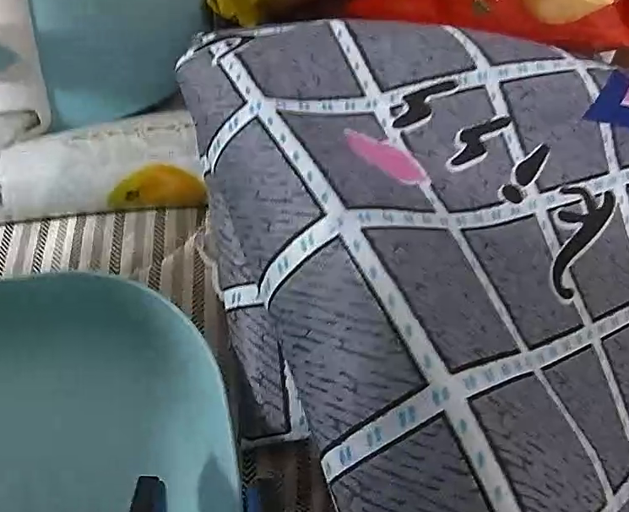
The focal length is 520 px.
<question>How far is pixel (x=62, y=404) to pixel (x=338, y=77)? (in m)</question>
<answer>Looks like 0.129m.</answer>
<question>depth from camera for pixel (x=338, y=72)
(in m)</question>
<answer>Roughly 0.155m from the viewpoint.</answer>
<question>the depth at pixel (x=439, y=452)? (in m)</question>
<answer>Roughly 0.091m from the viewpoint.</answer>
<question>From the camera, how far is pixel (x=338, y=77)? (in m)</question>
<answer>Looks like 0.154m.</answer>
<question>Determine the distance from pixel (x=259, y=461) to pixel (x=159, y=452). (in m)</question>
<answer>Around 0.032m, point to point.</answer>
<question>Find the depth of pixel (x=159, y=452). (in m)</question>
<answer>I'd estimate 0.127m.</answer>
